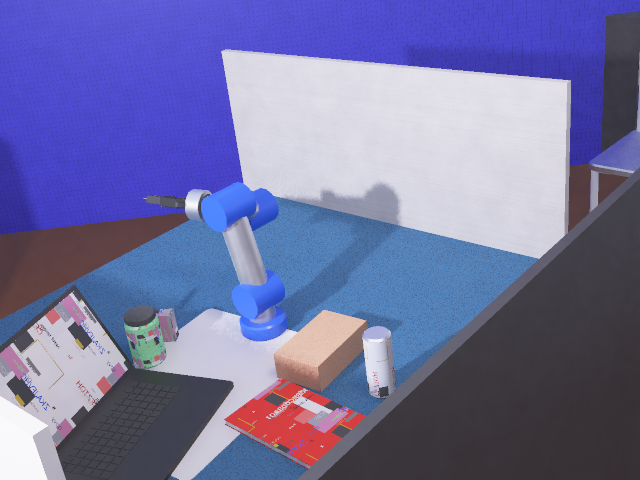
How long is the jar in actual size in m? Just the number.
0.13

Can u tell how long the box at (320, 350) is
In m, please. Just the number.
0.19

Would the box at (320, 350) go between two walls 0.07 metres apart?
no

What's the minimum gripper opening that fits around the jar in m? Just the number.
0.07

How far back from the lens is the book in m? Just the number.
1.50

